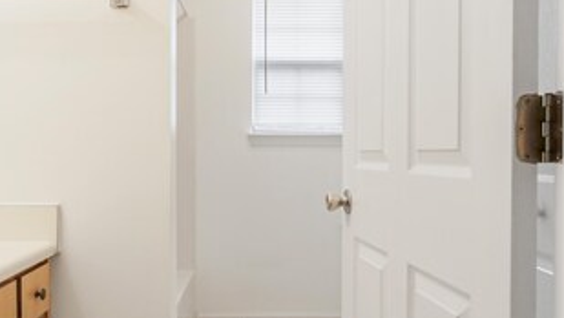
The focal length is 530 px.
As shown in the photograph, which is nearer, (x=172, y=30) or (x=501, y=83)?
(x=501, y=83)

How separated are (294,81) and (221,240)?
1.09 meters

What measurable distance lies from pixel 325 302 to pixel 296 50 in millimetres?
1573

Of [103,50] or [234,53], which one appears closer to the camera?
[103,50]

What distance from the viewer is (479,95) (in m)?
0.77

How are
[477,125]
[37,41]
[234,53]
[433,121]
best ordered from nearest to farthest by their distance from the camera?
1. [477,125]
2. [433,121]
3. [37,41]
4. [234,53]

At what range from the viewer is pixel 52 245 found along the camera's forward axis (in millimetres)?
1600

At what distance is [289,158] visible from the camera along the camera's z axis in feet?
10.8

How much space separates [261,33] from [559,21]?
9.14 feet

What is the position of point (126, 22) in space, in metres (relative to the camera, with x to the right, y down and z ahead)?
(-0.49, -0.43, 1.62)

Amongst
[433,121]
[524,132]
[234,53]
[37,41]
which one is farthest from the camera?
[234,53]

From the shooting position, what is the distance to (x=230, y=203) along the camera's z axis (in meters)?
3.28

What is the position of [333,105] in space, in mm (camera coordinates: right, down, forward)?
(310, -340, 3349)

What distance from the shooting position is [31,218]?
161cm

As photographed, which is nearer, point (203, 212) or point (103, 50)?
point (103, 50)

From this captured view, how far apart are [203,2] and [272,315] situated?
1.97 meters

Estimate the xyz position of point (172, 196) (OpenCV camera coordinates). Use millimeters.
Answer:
(-357, 119, 1697)

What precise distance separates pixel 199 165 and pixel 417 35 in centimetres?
239

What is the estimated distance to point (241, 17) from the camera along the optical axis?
3240mm

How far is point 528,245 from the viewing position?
69cm

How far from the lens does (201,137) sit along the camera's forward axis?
10.7 feet

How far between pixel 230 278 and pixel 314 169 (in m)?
0.85

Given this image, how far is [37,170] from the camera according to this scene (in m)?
1.63
